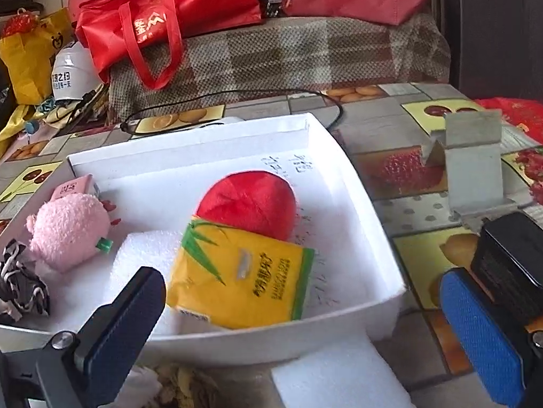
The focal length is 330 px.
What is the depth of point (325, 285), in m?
0.197
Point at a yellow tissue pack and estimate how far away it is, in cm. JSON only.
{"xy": [243, 279], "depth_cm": 15.6}
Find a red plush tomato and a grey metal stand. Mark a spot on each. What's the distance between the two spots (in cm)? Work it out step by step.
Red plush tomato: at (248, 205), depth: about 20.0 cm
Grey metal stand: at (475, 170), depth: about 25.0 cm
Offset in the image plane: about 18.0 cm
Depth offset = 25.0 - 20.0 = 5.0 cm
Distance = sqrt(offset in the image plane^2 + depth offset^2) = sqrt(18.0^2 + 5.0^2) = 18.7 cm
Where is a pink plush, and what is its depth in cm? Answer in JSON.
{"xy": [67, 231], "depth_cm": 20.2}
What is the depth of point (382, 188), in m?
0.295
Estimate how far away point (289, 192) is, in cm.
21.3
